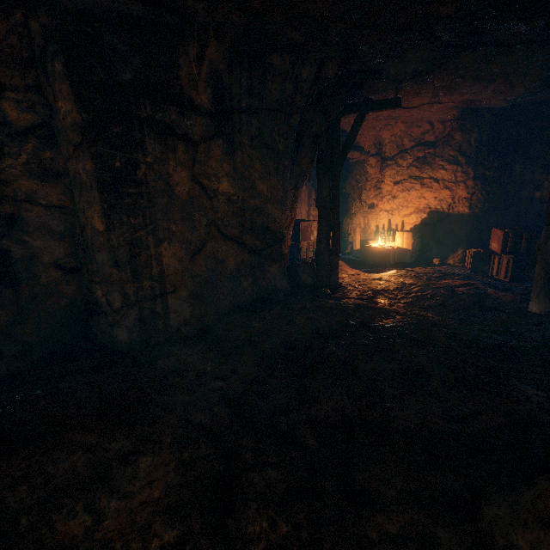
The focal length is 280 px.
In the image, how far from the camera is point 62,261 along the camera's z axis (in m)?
4.67

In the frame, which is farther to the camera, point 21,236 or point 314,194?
point 314,194

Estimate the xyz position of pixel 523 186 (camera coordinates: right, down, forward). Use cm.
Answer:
(709, -251, 784)

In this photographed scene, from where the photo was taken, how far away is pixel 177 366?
3805 millimetres

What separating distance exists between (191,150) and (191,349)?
10.2ft

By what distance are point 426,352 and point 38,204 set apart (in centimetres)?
626

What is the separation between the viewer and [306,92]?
16.3 feet

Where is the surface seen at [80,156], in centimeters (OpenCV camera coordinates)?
(-268, -163, 379)

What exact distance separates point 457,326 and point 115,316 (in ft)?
18.8

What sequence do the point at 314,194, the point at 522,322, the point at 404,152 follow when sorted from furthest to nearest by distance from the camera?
the point at 314,194 > the point at 404,152 > the point at 522,322

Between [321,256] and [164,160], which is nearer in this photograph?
[164,160]

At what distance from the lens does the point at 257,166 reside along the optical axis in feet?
17.9

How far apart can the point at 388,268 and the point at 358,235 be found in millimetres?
2326

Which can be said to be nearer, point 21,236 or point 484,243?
point 21,236

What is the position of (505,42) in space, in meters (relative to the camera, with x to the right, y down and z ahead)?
(3.69, -3.71, 4.39)

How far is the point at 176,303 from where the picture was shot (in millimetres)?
4395

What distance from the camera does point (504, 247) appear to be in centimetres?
705

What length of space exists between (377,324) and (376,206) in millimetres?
7195

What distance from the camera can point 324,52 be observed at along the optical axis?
429 centimetres

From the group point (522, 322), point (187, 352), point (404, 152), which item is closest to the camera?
point (187, 352)

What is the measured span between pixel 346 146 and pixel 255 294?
4.04m

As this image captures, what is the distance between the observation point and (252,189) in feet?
18.0

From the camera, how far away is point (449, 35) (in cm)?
420
